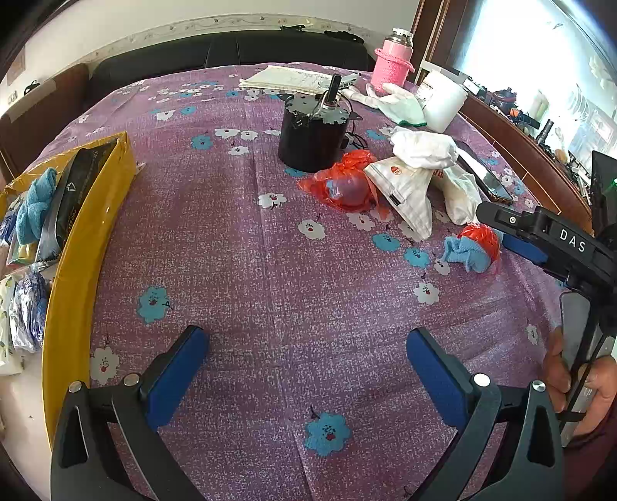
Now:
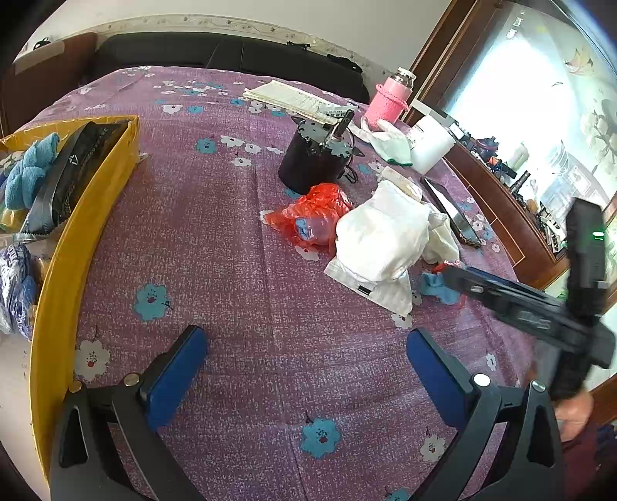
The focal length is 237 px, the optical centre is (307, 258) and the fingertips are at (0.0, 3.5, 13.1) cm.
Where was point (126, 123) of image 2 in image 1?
[115, 141]
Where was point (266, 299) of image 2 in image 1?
[266, 287]
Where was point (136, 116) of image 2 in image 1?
[124, 132]
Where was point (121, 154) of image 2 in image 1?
[114, 171]
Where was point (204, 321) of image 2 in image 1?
[202, 317]
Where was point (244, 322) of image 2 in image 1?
[242, 314]
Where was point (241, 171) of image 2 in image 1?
[238, 160]
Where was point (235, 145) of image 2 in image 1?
[231, 135]
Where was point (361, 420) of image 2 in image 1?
[376, 413]
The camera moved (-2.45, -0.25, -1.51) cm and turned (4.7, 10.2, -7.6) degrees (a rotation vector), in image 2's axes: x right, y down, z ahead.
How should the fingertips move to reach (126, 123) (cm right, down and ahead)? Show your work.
Same point in image 1: (115, 141)
Lens distortion: too large to triangulate
Estimated depth ~ 13.0 cm
Right of the camera ~ -15.1 cm
Down from the camera ~ -11.4 cm
Offset = (right, down, depth) - fingertips = (-15.1, -11.4, 13.0) - (0.0, 3.5, 13.1) = (-15.1, -14.9, -0.1) cm
Is that point where the fingertips would close? no
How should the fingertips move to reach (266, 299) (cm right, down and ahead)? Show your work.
Same point in image 1: (266, 287)
Lens distortion: small
With the camera's turn undone = (266, 287) rotated by (-4.7, -10.2, 7.6) degrees = (215, 300)
Disparity in x = 215 - 266 = -51 px
Pixels from centre = 215 - 307 = -92 px
Depth = (focal length * move right - pixels from centre * move ahead) / disparity = (237 * (-2.45) - (-92) * (-1.51)) / (-51) = (-580.65 - 138.92) / (-51) = -719.57 / (-51) = 14.1 cm
Right of the camera = (x - centre x) * depth / focal length = (266 - 307) * 14.1 / 237 = -2.4 cm
Down from the camera = (y - centre y) * depth / focal length = (299 - 258) * 14.1 / 237 = 2.4 cm
Offset = (right, down, depth) - fingertips = (-2.4, 2.4, 14.1) - (0.0, 3.5, 13.1) = (-2.4, -1.1, 1.0) cm
Is that point where the fingertips would close? maybe
